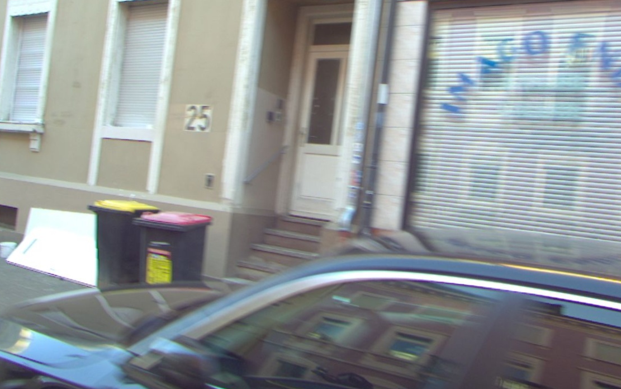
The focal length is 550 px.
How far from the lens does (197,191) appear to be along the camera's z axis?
6.70 meters

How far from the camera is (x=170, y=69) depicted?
7.10 metres

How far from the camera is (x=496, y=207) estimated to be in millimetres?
5137

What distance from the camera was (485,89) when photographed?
5278mm

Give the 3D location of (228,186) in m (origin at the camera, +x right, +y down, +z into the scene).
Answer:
(-0.97, -0.09, 6.49)

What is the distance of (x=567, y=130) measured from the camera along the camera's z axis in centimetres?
494

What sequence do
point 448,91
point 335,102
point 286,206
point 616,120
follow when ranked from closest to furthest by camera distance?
point 616,120
point 448,91
point 286,206
point 335,102

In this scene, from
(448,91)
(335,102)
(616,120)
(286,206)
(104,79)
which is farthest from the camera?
(335,102)

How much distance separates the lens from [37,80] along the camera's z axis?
874cm

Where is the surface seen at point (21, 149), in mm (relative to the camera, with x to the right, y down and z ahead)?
(-4540, -681, 8569)

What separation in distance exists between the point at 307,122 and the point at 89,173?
3.17m

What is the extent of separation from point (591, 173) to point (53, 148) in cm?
711

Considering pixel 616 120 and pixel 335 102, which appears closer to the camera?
pixel 616 120

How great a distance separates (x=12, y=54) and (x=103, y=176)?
3.17 metres

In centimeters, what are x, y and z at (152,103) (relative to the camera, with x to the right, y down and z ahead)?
(-216, -118, 750)

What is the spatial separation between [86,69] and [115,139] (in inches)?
48.3

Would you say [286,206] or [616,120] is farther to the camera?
[286,206]

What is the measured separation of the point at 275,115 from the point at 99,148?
2.62m

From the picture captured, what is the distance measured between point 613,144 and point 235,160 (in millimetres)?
3869

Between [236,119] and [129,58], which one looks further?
[129,58]

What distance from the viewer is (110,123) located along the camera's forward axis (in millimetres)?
7705

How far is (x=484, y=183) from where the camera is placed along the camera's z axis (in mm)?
5238

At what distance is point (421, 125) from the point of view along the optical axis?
5446 millimetres
